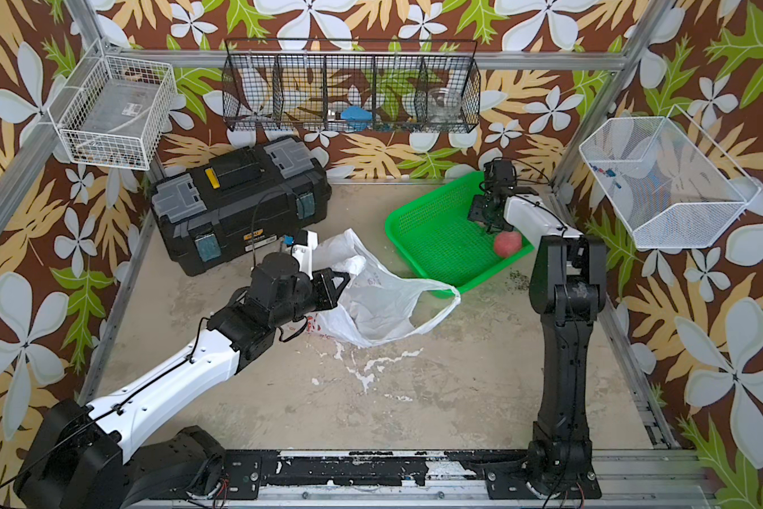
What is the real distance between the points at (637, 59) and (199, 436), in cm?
118.2
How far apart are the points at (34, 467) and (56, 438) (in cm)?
4.5
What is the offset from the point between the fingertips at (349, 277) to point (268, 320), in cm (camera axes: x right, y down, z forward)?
-12.5, 4.0, -17.6
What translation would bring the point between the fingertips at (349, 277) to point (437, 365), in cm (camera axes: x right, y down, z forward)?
19.1, 20.2, 10.3
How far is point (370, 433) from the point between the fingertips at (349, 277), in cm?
31.1
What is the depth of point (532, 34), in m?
0.93
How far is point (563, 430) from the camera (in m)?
0.66
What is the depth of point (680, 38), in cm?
82.5
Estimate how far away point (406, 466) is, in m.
0.77
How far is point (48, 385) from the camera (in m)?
0.78
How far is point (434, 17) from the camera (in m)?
0.89
